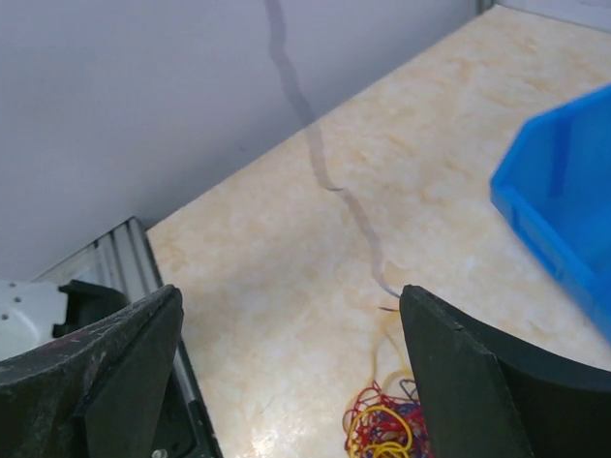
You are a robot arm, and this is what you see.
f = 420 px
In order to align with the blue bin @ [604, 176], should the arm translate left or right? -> right
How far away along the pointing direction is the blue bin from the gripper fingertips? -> about 9.7 inches
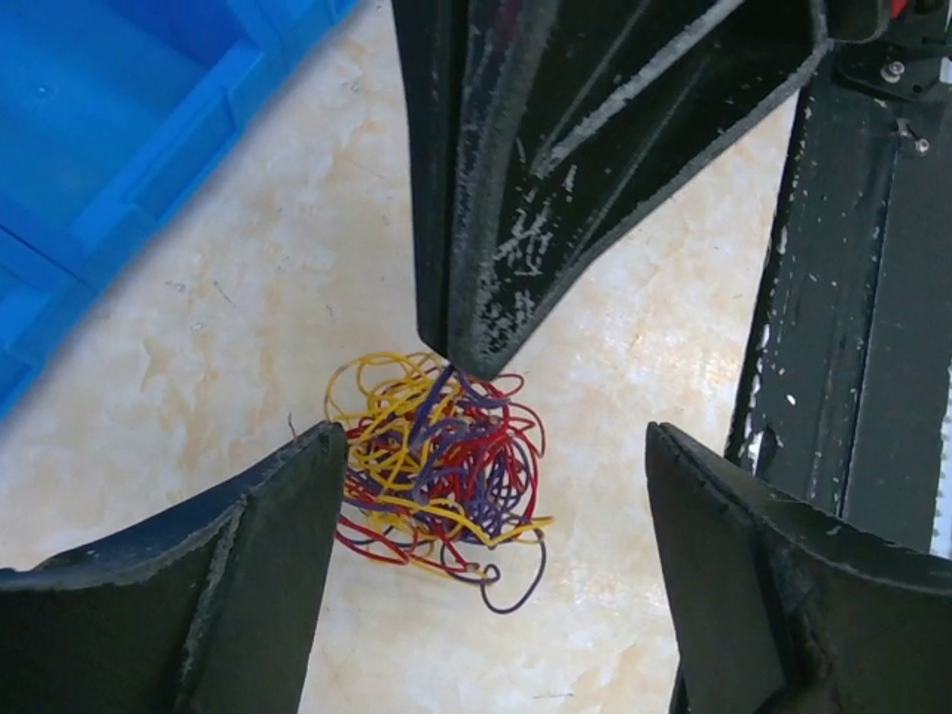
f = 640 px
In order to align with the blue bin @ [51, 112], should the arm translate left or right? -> left
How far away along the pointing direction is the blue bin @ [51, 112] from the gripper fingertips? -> about 9.7 inches
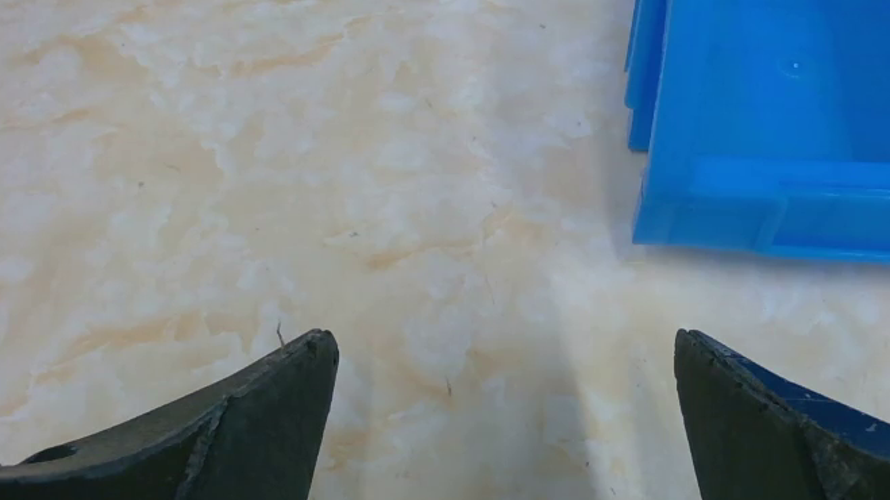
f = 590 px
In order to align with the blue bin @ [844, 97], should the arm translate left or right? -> right
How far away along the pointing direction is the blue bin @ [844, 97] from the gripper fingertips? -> about 5.5 inches
